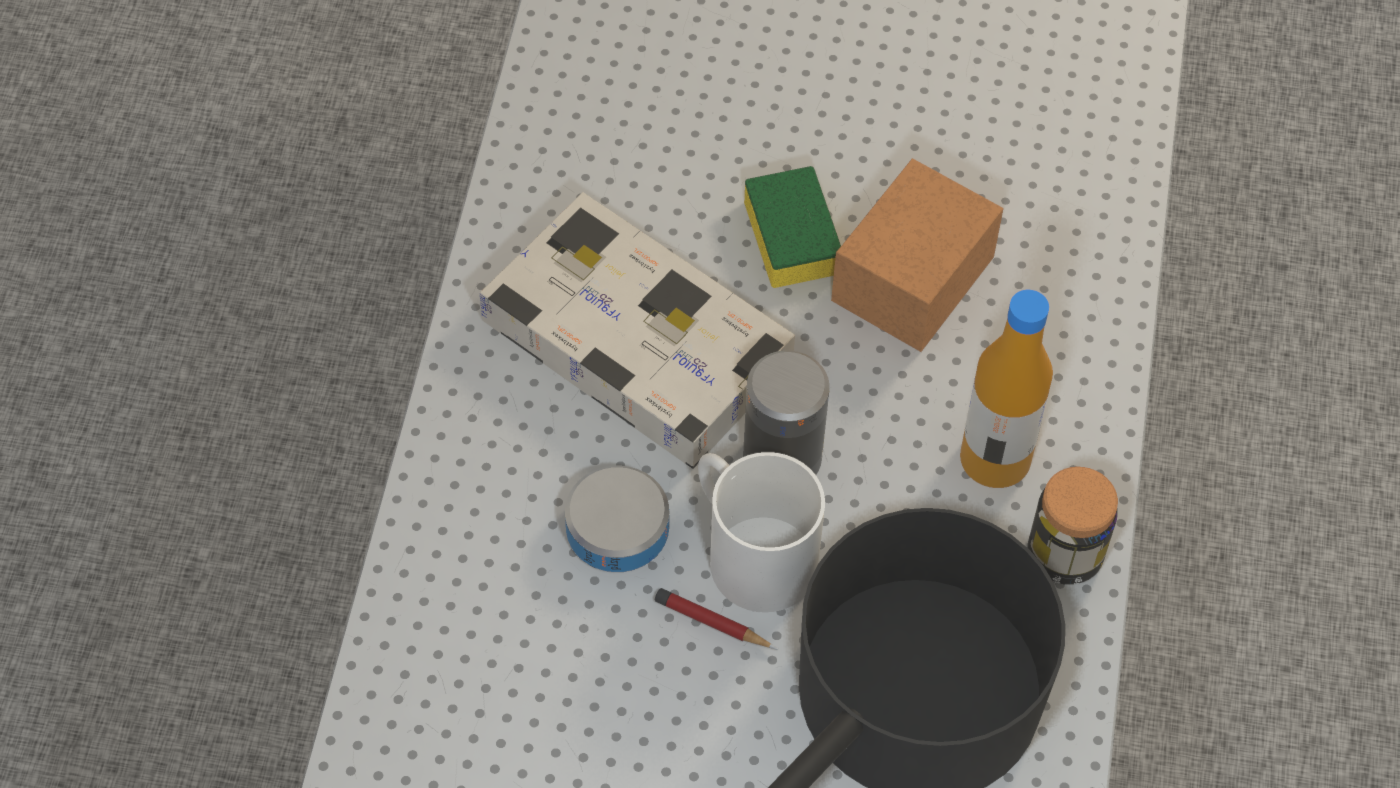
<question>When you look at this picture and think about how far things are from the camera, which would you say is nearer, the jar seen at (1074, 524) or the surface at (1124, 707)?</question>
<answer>the jar seen at (1074, 524)</answer>
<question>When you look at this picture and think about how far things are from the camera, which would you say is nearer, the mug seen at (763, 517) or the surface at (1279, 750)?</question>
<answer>the mug seen at (763, 517)</answer>
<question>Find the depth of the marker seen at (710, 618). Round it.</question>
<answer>2.1 m</answer>
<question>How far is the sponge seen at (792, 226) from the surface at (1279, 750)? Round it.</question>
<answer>1.0 m</answer>
